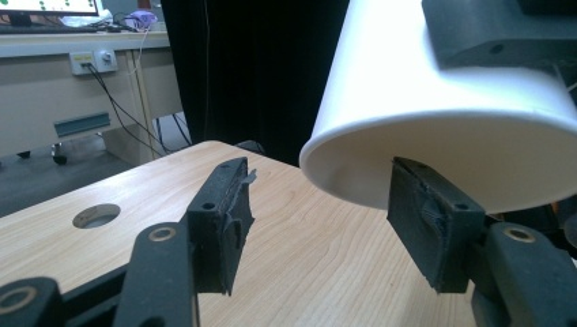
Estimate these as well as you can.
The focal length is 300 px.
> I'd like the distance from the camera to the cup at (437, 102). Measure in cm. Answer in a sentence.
It's 6.9 cm away.
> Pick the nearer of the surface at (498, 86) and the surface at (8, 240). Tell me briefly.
The surface at (498, 86), it seems.
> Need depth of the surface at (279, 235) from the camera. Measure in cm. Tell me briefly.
32.7 cm from the camera.
